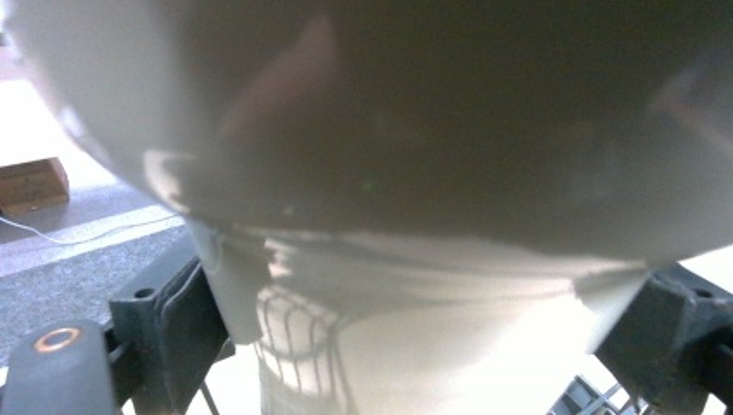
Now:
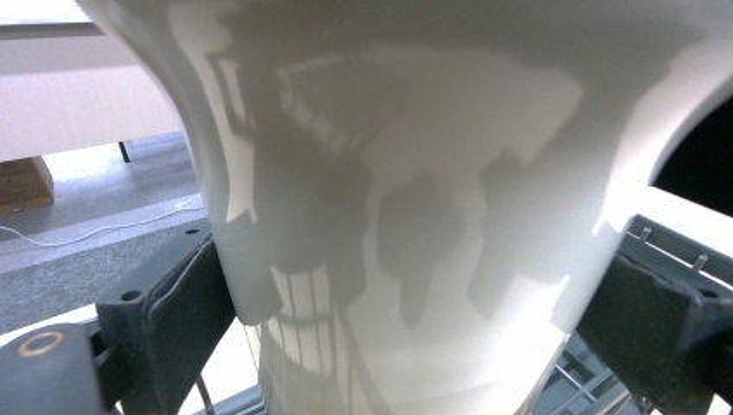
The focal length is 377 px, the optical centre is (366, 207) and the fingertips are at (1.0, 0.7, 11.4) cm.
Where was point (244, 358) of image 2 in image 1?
[252, 372]
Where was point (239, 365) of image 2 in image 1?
[246, 379]
